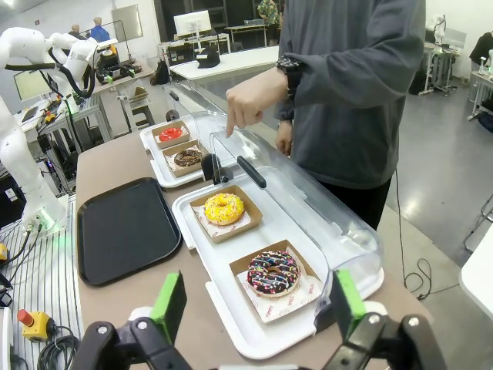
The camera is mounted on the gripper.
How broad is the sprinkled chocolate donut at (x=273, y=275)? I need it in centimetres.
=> 9.2 centimeters
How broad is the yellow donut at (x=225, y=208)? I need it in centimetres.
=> 8.9 centimeters
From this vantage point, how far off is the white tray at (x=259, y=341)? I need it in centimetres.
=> 39.8 centimeters
